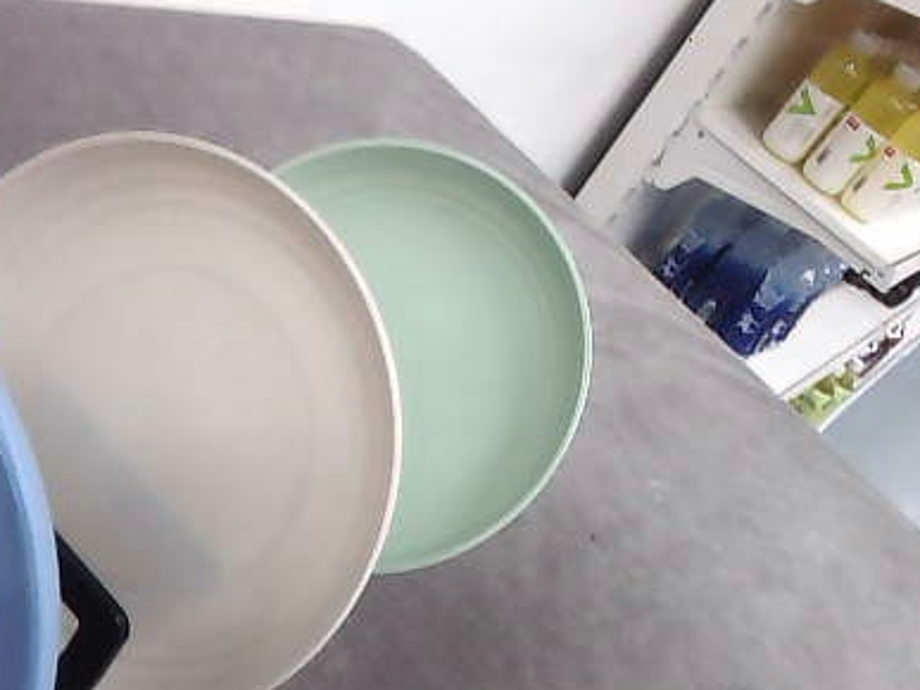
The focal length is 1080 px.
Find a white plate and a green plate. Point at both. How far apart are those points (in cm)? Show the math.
White plate: pixel (181, 331), depth: about 39.3 cm
Green plate: pixel (471, 277), depth: about 51.0 cm
Offset across the image: about 11.9 cm
Depth offset = 51.0 - 39.3 = 11.7 cm
Distance = sqrt(offset across the image^2 + depth offset^2) = sqrt(11.9^2 + 11.7^2) = 16.7 cm
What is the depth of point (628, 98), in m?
1.615
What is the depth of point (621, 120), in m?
1.668
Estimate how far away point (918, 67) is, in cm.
149.3
